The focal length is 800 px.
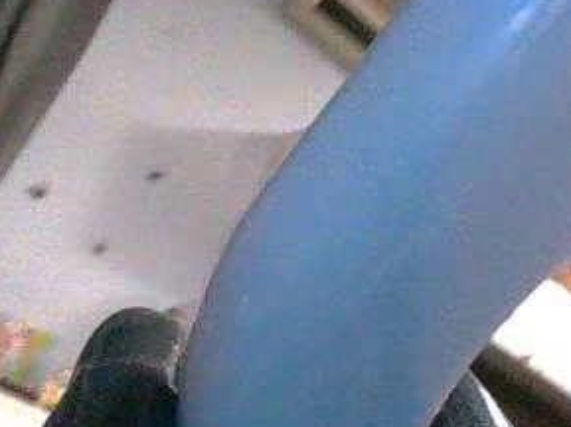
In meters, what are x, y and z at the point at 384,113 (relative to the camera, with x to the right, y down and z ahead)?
(0.008, -0.008, 0.065)

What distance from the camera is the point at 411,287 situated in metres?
0.063

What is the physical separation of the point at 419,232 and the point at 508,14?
0.71 inches

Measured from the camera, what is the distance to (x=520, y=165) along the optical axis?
64 mm

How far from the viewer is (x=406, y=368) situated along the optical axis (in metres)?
0.064

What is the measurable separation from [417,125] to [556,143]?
1.1cm

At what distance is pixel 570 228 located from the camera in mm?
67

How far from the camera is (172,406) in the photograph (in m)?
0.071

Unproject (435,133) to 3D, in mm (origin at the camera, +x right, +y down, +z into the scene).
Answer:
(11, -6, 63)

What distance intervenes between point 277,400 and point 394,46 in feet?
0.100

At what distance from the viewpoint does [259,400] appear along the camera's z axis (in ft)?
0.212

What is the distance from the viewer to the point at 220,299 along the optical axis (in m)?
0.069

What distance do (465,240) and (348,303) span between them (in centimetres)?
1.0

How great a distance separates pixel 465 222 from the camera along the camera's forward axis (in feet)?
0.208

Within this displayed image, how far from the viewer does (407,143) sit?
63 mm

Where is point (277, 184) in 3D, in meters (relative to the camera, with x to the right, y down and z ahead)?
(-0.001, -0.002, 0.069)
